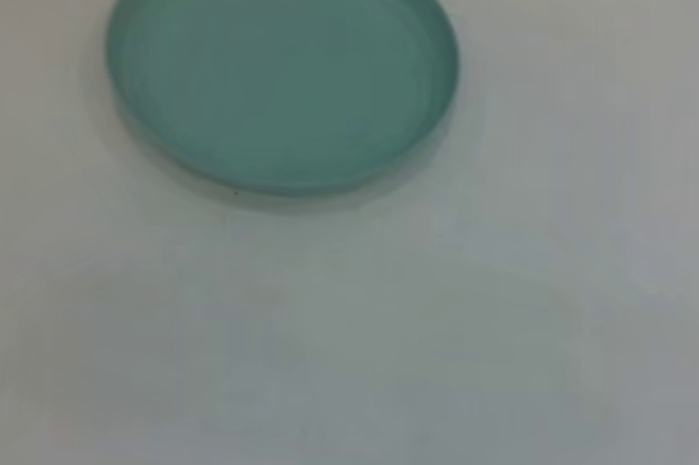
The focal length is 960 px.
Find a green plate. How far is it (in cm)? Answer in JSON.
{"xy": [283, 59], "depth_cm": 57.5}
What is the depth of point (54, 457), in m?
0.44
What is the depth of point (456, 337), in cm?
49.2
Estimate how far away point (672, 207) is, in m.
0.55
